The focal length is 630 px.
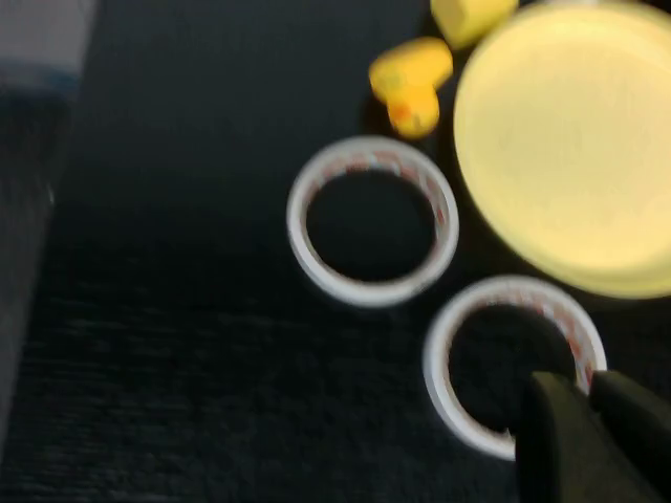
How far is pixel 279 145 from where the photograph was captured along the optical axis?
36.5cm

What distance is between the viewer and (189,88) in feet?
1.213

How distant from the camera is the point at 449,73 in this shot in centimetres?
39.2

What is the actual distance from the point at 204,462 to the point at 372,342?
0.103 m

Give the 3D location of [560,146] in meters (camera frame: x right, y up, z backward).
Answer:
(0.137, 0.068, -0.381)

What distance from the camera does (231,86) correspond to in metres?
0.373

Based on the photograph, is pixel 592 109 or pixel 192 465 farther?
pixel 592 109

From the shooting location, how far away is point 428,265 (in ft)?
1.120

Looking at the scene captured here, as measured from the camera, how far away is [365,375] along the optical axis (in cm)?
32.9

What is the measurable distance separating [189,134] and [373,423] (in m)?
0.189

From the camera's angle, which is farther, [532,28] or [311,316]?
[532,28]

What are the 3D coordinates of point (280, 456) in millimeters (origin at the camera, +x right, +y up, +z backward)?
(-25, -97, -314)

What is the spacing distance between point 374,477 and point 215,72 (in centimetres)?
24.3

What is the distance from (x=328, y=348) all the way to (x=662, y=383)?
7.18 inches

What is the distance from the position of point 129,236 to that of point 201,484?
0.435 feet

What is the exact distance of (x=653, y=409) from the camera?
9.6cm

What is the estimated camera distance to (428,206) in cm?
36.3

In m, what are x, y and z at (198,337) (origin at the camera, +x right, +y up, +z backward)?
(-0.068, -0.040, -0.326)

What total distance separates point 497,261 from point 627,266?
74 mm

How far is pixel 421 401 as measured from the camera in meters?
0.328
